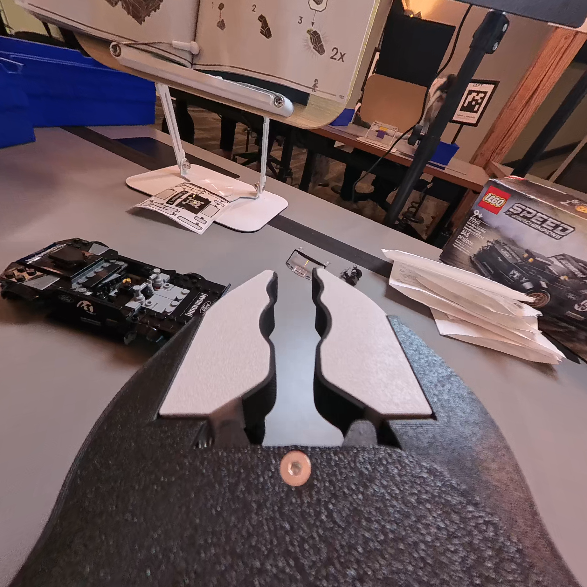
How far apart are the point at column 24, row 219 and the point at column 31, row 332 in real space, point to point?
6.7 in
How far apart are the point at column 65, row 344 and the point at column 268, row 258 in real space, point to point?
8.3 in
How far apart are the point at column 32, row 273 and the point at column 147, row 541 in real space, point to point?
9.3 in
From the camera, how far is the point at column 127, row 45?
10.8 in
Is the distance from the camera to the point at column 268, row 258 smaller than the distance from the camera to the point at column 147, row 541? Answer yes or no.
no
